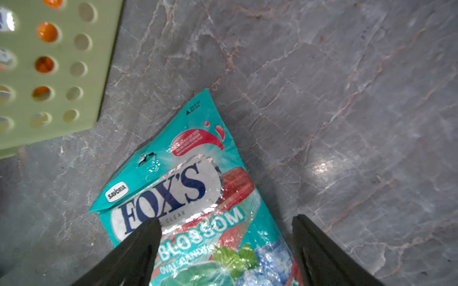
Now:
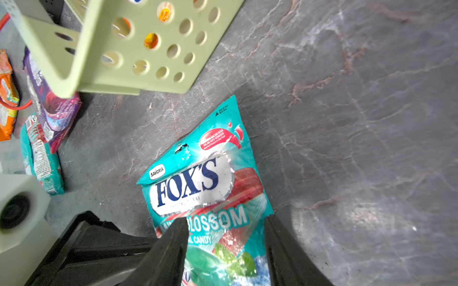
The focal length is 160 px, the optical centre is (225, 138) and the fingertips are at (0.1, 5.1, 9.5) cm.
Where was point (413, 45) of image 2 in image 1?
[271, 37]
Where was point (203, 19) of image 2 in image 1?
[69, 50]
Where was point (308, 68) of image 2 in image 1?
[200, 74]
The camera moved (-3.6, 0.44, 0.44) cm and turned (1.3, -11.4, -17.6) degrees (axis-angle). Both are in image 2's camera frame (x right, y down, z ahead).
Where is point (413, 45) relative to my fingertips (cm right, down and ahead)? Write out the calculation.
In image 1: (271, 37)
Lens distortion: small
Without the rotation = (271, 37) rotated by (-1.3, 11.4, 17.6) degrees = (338, 57)
Disparity in x = 338 - 413 = -75 px
Pixels from centre = 338 - 225 = 113 px
Depth = (focal length · move right - pixels from centre · move ahead) / disparity = (160 · (-3.6) - 113 · 0.44) / (-75) = (-576 - 49.72) / (-75) = -625.72 / (-75) = 8.3 cm
Right of the camera ≈ 9.8 cm
Down from the camera ≈ -4.5 cm
Offset = (right, down, depth) - fingertips = (9.8, -4.5, 8.3) - (0.1, 5.1, 9.5) = (9.7, -9.6, -1.2) cm
Between the fingers? no
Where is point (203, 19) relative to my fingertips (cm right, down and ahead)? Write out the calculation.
In image 1: (69, 50)
Lens distortion: small
Without the rotation = (69, 50) rotated by (-1.3, 11.4, 17.6) degrees = (149, 34)
Disparity in x = 149 - 203 = -54 px
Pixels from centre = 149 - 225 = -76 px
Depth = (focal length · move right - pixels from centre · move ahead) / disparity = (160 · (-3.6) - (-76) · 0.44) / (-54) = (-576 - (-33.44)) / (-54) = -542.56 / (-54) = 10.0 cm
Right of the camera ≈ -1.4 cm
Down from the camera ≈ -6.9 cm
Offset = (right, down, depth) - fingertips = (-1.4, -6.9, 10.0) - (0.1, 5.1, 9.5) = (-1.5, -12.0, 0.5) cm
Between the fingers? no
